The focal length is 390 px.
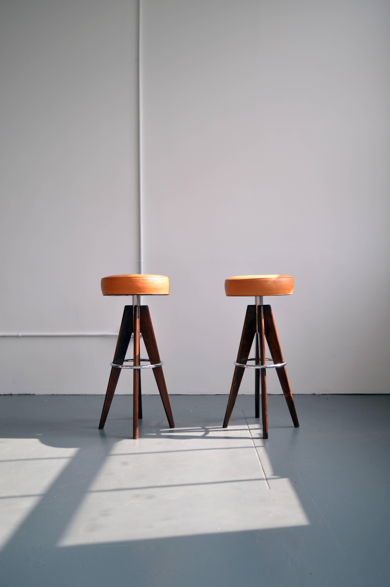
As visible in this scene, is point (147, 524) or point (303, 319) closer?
point (147, 524)

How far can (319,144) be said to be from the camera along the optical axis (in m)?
3.15

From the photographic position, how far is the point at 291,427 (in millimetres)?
2361

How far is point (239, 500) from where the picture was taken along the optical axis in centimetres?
154

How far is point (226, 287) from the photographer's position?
91.6 inches

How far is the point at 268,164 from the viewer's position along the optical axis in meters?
3.16

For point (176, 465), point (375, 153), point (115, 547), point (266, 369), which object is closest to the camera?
point (115, 547)

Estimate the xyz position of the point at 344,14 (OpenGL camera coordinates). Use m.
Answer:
(1.22, 2.26, -3.12)

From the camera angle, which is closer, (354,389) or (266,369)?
(266,369)

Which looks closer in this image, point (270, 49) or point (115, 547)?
point (115, 547)

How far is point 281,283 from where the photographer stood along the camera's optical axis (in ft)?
7.29

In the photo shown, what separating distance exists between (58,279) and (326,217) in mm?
2287

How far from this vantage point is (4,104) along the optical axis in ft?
10.6

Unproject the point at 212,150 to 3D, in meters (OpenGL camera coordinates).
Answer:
(0.15, 1.18, -3.17)

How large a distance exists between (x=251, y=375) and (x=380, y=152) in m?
2.10

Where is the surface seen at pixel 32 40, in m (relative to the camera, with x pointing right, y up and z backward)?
(-1.35, 2.10, -3.20)

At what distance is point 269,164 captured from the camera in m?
3.16

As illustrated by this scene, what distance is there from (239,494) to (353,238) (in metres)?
2.33

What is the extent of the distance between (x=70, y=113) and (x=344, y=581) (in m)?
3.46

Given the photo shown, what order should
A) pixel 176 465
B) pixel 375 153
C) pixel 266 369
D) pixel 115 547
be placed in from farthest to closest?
pixel 375 153 → pixel 266 369 → pixel 176 465 → pixel 115 547

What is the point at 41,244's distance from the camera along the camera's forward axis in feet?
10.6

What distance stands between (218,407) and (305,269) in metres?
1.32

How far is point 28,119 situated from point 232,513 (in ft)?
10.7
